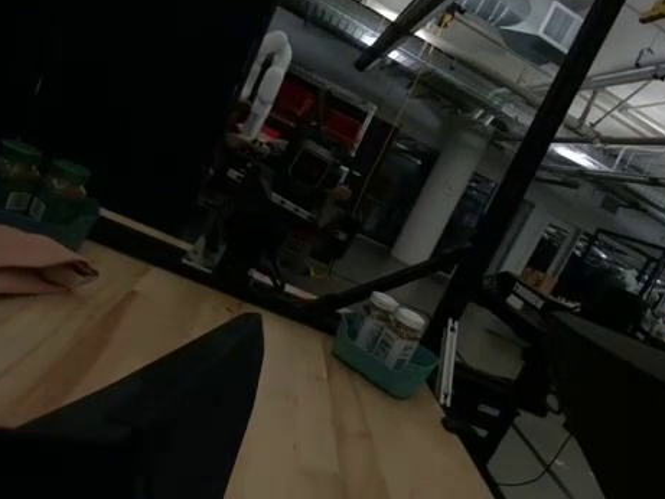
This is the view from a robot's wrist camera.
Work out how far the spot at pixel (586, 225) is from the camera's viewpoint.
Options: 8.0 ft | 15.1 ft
15.1 ft
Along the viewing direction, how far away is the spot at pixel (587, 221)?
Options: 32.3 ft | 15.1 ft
15.1 ft
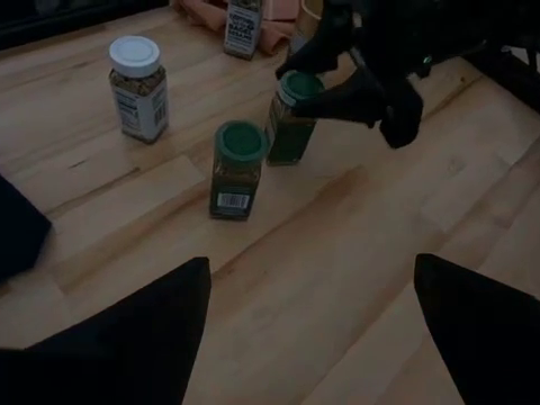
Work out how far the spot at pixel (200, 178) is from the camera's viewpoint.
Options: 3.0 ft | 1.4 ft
1.4 ft
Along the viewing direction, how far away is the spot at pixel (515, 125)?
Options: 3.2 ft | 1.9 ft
1.9 ft
